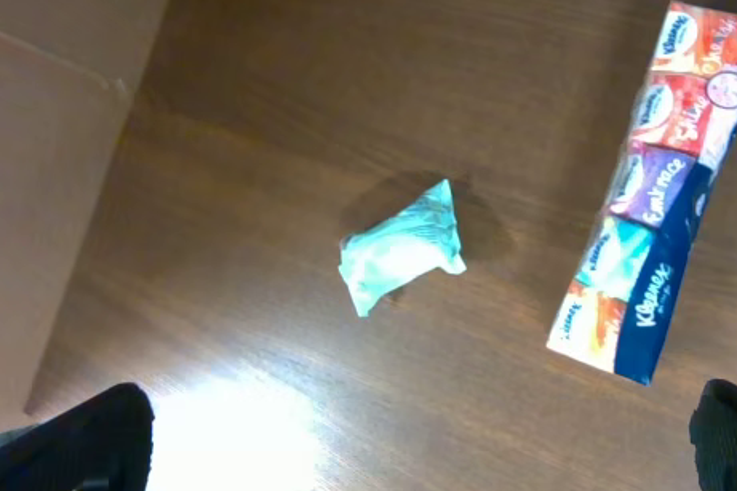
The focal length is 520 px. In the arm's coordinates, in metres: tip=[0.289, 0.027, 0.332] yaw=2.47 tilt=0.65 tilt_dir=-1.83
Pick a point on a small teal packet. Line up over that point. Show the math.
Small teal packet: at (411, 245)
Going straight down, the gripper lands at: (559, 328)
Gap right in the picture ≈ -0.118 m
Gap up in the picture ≈ 0.063 m
Picture right, in the arm's axes = (cos(yaw), sin(yaw)) = (cos(2.47), sin(2.47)) = (-0.783, 0.622)
Picture up, in the arm's axes = (-sin(yaw), cos(yaw)) = (-0.622, -0.783)
Move = gap right × picture right + gap up × picture up = -0.118 × (-0.783, 0.622) + 0.063 × (-0.622, -0.783) = (0.053, -0.123) m
New position = tip + move = (0.289, 0.027) + (0.053, -0.123) = (0.342, -0.096) m
Distance to move = √(0.053² + (-0.123)²) = 0.134 m
Lined up already (within 0.02 m)? 0.134 ≥ 0.02, so no
